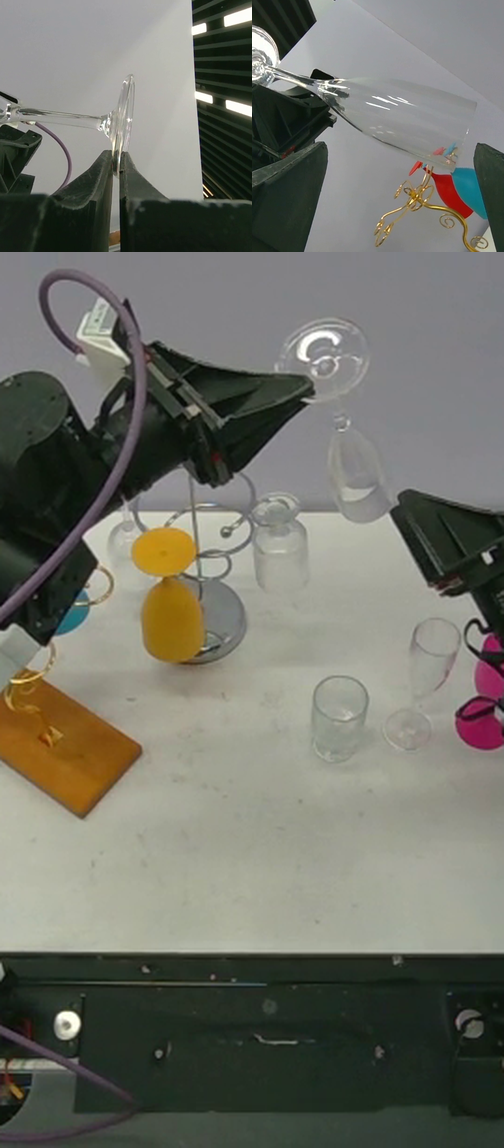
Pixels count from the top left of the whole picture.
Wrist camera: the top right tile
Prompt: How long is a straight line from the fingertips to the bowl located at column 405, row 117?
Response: Approx. 1.1 in

